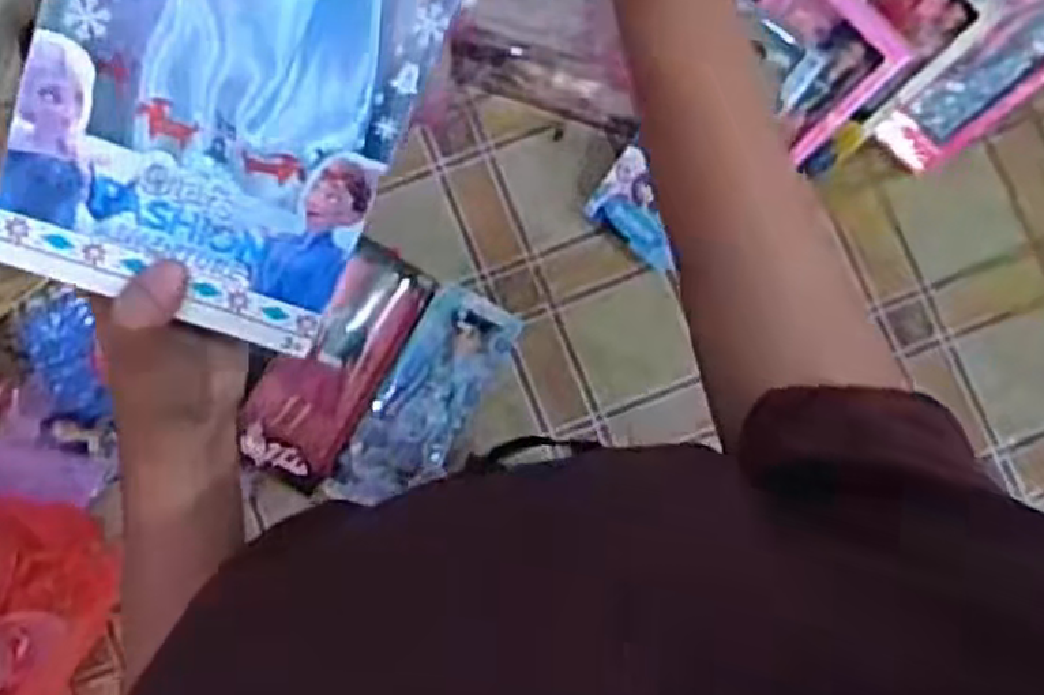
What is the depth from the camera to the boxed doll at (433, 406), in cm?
144.9
